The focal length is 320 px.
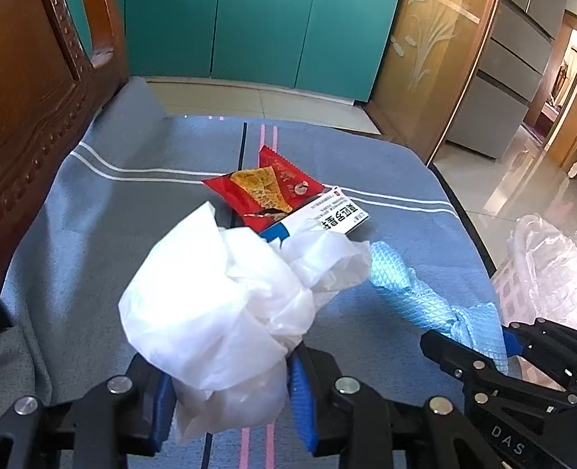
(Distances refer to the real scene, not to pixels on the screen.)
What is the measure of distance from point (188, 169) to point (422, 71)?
129.2 cm

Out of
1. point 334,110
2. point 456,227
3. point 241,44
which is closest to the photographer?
point 456,227

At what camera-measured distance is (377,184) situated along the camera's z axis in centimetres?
34.2

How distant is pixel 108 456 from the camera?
4.3 cm

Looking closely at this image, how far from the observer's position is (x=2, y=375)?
10.0cm

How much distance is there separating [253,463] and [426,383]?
0.13 m

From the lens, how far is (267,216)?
24.2 cm

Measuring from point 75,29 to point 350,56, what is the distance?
1.53m

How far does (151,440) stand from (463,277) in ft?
0.98

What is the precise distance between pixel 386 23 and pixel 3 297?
5.724 feet

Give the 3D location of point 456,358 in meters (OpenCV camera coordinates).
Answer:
(0.098, 0.067, 0.152)

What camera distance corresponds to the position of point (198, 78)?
140.2 cm

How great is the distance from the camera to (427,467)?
0.05 m

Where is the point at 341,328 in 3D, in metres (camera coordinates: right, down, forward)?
(0.039, 0.065, 0.216)

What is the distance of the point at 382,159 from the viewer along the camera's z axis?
1.235ft

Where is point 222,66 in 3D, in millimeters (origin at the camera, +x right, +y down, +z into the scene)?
(-294, -826, 1381)

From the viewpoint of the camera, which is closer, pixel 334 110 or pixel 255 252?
pixel 255 252

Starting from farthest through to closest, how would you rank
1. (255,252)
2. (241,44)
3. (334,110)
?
(334,110), (241,44), (255,252)

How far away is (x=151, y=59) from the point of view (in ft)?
4.14

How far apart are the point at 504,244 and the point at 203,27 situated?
165.8cm

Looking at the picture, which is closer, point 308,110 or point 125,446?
point 125,446

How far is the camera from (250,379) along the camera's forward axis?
8.5 cm
